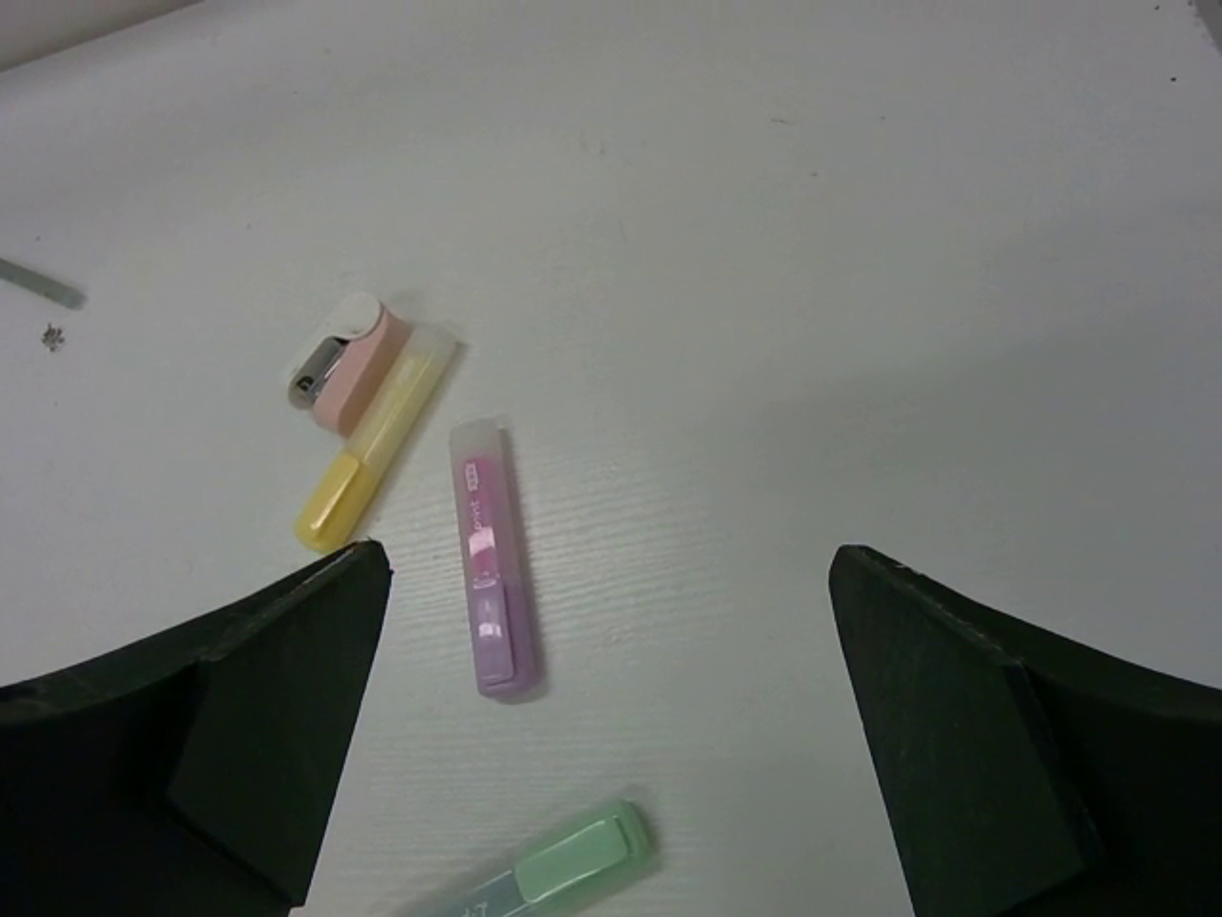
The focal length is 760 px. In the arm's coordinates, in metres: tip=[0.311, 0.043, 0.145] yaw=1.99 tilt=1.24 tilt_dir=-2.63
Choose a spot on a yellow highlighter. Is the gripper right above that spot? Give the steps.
Yellow highlighter: pixel (340, 497)
Going straight down, the gripper lands at: (713, 649)
Offset right in the picture: about -0.159 m
Offset up in the picture: about 0.069 m
Picture right, in the arm's axes = (cos(yaw), sin(yaw)) = (cos(1.99), sin(1.99)) = (-0.407, 0.913)
Picture up, in the arm's axes = (-sin(yaw), cos(yaw)) = (-0.913, -0.407)
Move = offset right * picture right + offset up * picture up = -0.159 * (-0.407, 0.913) + 0.069 * (-0.913, -0.407) = (0.002, -0.173) m
Goal = tip + move = (0.311, 0.043) + (0.002, -0.173) = (0.313, -0.130) m
Distance to move = sqrt(0.002^2 + (-0.173)^2) = 0.173 m
Lined up (within 0.02 m)? 0.173 >= 0.02, so no
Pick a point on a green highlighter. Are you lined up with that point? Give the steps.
Green highlighter: pixel (569, 868)
Going straight down, the gripper lands at: (713, 649)
Offset right in the picture: about -0.051 m
Offset up in the picture: about -0.073 m
Picture right, in the arm's axes = (cos(yaw), sin(yaw)) = (cos(1.99), sin(1.99)) = (-0.407, 0.913)
Picture up, in the arm's axes = (-sin(yaw), cos(yaw)) = (-0.913, -0.407)
Move = offset right * picture right + offset up * picture up = -0.051 * (-0.407, 0.913) + (-0.073) * (-0.913, -0.407) = (0.087, -0.017) m
Goal = tip + move = (0.311, 0.043) + (0.087, -0.017) = (0.398, 0.026) m
Distance to move = sqrt(0.087^2 + (-0.017)^2) = 0.089 m
Lined up (within 0.02 m)? 0.089 >= 0.02, so no
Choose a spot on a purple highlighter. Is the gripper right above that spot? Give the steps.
Purple highlighter: pixel (499, 606)
Going straight down, the gripper lands at: (713, 649)
Offset right in the picture: about -0.081 m
Offset up in the picture: about 0.017 m
Picture right, in the arm's axes = (cos(yaw), sin(yaw)) = (cos(1.99), sin(1.99)) = (-0.407, 0.913)
Picture up, in the arm's axes = (-sin(yaw), cos(yaw)) = (-0.913, -0.407)
Move = offset right * picture right + offset up * picture up = -0.081 * (-0.407, 0.913) + 0.017 * (-0.913, -0.407) = (0.017, -0.081) m
Goal = tip + move = (0.311, 0.043) + (0.017, -0.081) = (0.328, -0.038) m
Distance to move = sqrt(0.017^2 + (-0.081)^2) = 0.083 m
Lined up (within 0.02 m)? 0.083 >= 0.02, so no
